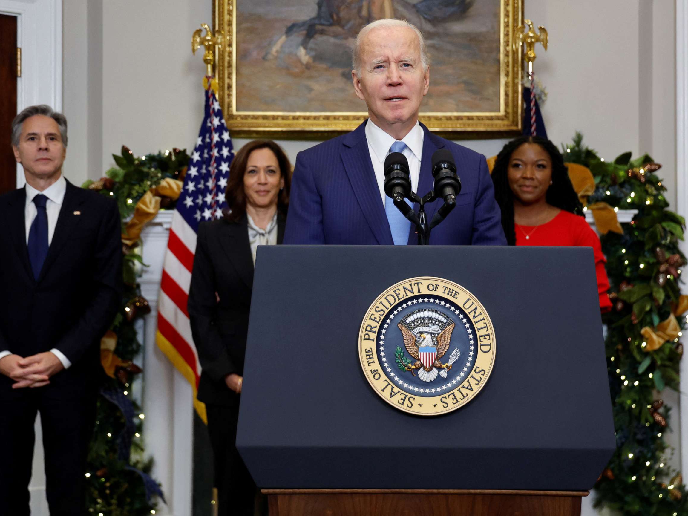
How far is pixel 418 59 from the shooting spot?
1733 millimetres

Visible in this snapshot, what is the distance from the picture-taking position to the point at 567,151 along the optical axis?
14.1 ft

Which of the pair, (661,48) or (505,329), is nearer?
(505,329)

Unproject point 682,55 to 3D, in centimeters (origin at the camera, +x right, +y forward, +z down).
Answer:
(196, 445, -117)

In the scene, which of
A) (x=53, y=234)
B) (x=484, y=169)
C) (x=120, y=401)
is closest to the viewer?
(x=484, y=169)

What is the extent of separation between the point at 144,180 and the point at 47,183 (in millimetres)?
875

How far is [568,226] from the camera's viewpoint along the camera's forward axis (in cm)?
353

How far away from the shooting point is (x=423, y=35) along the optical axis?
4671mm

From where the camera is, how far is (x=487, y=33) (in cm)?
460

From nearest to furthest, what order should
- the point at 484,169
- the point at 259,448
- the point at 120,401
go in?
the point at 259,448 < the point at 484,169 < the point at 120,401

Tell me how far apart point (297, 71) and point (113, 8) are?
3.78 ft

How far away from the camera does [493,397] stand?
1.25 m

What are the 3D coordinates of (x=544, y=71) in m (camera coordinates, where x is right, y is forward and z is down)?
(1.22, 4.69, -1.14)

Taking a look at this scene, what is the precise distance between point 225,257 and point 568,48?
2.70 meters

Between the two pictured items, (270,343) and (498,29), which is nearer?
(270,343)

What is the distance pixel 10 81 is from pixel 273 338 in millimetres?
3599

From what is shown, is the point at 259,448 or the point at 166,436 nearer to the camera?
the point at 259,448

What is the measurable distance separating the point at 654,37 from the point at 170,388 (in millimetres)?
3535

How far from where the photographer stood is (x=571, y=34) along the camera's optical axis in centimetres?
468

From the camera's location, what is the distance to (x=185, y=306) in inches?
161

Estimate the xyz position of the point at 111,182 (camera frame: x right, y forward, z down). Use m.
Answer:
(-1.25, 4.08, -0.41)

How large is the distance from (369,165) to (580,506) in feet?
2.83

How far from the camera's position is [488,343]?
1.26 m
